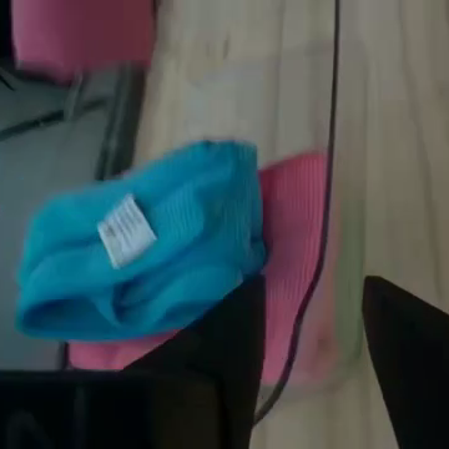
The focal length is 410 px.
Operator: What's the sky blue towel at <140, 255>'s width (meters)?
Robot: Around 0.064 metres
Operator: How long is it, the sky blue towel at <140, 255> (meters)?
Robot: Around 0.101 metres
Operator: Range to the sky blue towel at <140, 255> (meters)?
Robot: Around 0.155 metres
